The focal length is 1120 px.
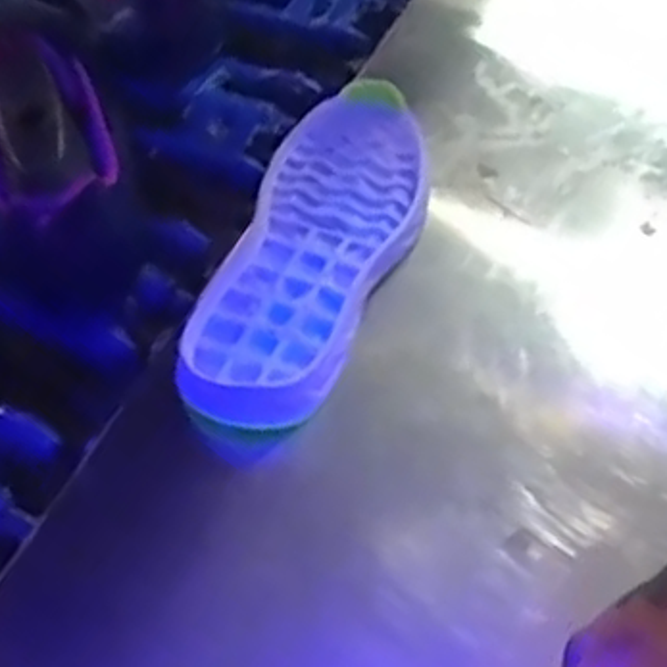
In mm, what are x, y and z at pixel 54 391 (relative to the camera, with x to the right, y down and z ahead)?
(-130, 27, 520)

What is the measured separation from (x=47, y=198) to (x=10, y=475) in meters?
0.123

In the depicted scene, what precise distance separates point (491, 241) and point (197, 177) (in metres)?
0.174

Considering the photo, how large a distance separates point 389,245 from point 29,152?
171 mm

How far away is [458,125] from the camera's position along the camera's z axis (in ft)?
1.934

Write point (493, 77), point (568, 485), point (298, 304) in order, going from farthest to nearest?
1. point (493, 77)
2. point (298, 304)
3. point (568, 485)

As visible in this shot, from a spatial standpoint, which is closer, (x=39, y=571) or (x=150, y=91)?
(x=39, y=571)

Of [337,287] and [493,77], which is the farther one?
[493,77]

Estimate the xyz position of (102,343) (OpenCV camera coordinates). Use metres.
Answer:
(-0.112, 0.005, 0.540)

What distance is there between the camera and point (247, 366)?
47.8 centimetres

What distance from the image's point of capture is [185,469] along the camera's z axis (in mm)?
548

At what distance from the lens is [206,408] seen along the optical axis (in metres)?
0.465

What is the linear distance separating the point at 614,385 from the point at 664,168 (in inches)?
5.73

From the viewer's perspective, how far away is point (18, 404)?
1.698 feet

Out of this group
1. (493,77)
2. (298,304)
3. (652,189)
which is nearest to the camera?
(298,304)

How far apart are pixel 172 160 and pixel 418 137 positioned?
145mm

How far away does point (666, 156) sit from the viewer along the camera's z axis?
1.882 feet

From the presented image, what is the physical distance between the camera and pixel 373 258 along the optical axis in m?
0.521

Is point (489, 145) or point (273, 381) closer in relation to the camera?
point (273, 381)

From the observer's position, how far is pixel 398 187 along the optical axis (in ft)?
1.821

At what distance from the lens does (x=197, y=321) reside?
1.620 feet

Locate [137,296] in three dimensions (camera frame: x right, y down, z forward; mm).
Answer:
(-99, -18, 560)

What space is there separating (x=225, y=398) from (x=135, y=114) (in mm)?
254
